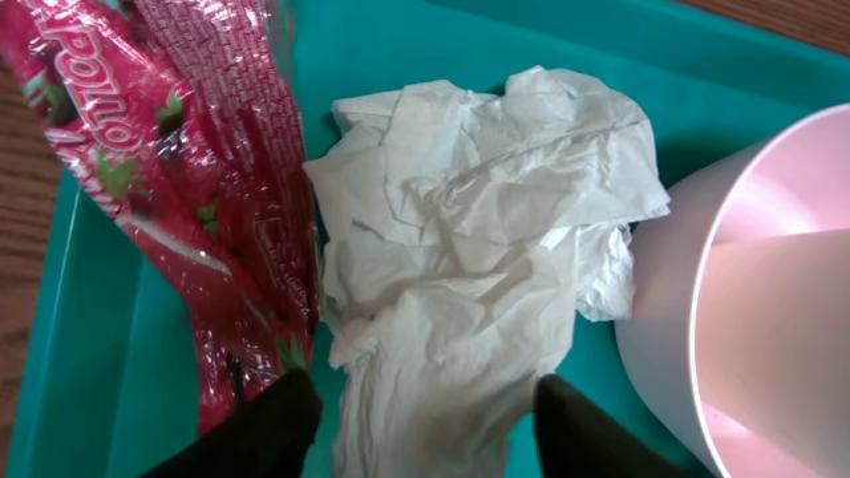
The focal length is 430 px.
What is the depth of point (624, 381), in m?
0.15
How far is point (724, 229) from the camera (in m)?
0.15
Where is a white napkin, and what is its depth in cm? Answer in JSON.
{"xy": [485, 187], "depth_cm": 9.9}
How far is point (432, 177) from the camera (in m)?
0.11
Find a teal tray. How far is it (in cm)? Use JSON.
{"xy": [724, 81], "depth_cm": 15.8}
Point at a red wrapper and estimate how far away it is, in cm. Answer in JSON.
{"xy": [178, 132], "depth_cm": 9.3}
